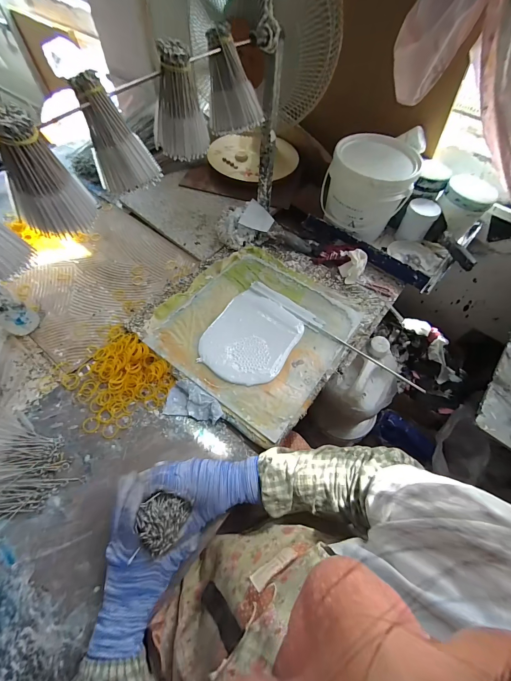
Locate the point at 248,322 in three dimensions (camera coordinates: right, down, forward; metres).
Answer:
(-0.014, -0.039, 0.624)

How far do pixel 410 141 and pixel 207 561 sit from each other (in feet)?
3.530

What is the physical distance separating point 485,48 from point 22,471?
1186mm

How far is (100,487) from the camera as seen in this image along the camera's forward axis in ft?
1.590

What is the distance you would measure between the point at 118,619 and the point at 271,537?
21.2 cm

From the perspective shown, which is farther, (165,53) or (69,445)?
(69,445)

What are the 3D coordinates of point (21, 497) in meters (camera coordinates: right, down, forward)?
(-0.385, 0.259, 0.468)

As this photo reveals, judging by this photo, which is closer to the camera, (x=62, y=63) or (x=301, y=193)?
(x=301, y=193)

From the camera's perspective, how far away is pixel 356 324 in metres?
0.635

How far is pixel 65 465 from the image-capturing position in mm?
497

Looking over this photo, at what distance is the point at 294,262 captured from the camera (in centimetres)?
75.6

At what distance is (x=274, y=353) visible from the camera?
0.589 meters

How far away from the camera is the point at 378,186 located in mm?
653

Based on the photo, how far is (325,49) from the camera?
25.16 inches

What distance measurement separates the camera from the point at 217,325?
2.045ft

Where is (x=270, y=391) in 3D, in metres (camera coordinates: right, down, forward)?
(0.030, 0.100, 0.554)

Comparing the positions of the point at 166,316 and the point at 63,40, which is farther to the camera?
the point at 63,40

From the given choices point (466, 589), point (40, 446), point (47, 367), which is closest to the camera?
point (466, 589)

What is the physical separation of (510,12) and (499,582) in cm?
87.2

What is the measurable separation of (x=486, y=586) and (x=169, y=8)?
1084 mm

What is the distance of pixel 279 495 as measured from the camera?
39.8cm

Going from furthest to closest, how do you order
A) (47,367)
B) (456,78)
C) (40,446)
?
(456,78) > (47,367) > (40,446)

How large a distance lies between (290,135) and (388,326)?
0.713m
